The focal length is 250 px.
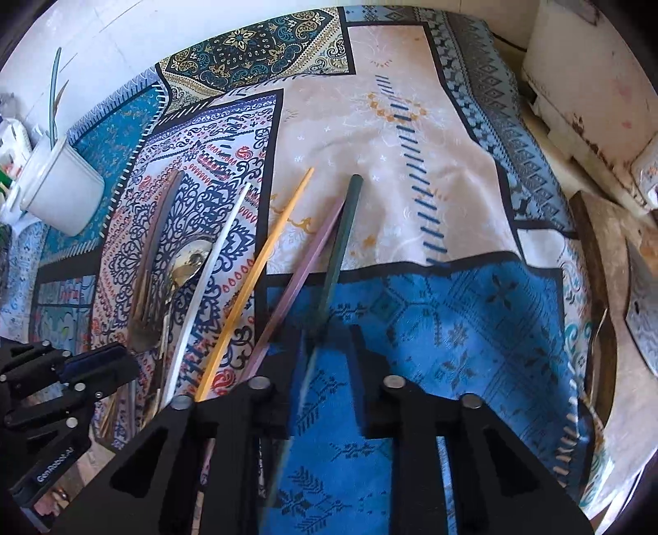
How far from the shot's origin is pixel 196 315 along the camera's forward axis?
137 mm

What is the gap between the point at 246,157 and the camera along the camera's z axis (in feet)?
0.58

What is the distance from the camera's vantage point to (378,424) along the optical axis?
0.06 meters

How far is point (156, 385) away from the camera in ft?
0.42

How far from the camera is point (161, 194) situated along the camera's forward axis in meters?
0.18

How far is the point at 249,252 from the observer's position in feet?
0.47

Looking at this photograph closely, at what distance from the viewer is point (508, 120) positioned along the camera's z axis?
0.17 meters

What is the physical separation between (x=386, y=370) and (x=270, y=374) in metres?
0.04

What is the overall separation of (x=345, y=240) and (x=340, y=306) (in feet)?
0.12

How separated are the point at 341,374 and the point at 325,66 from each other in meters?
0.30

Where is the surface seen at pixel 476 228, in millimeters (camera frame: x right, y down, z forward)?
(93, -26, 131)

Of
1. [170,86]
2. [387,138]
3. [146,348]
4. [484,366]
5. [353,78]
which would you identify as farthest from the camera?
[170,86]

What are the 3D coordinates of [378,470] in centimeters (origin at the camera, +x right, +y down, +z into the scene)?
(3.0, 10.4, 10.0)

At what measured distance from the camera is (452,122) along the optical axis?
0.17m

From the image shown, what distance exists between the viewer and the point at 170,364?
0.430 feet

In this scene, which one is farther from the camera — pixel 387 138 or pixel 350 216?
pixel 387 138

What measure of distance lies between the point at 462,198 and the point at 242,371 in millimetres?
169

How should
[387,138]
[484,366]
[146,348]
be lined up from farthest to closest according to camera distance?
[387,138] → [146,348] → [484,366]

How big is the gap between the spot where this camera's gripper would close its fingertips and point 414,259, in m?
0.07

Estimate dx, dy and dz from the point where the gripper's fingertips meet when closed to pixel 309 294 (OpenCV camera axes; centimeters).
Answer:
(-0.7, -2.5, 0.5)

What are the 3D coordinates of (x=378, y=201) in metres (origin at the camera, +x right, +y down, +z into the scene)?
(0.034, -0.043, 0.146)

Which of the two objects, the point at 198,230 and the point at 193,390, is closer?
the point at 193,390

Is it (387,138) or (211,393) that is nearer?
(211,393)

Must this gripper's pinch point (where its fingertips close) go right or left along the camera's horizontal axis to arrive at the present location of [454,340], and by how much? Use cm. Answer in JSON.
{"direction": "right", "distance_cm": 6.7}

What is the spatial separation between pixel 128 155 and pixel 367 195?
28.9cm

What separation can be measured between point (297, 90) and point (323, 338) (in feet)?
0.73

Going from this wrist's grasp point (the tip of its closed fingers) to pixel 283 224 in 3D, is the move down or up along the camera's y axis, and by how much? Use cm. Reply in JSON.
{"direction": "up", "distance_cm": 6.4}
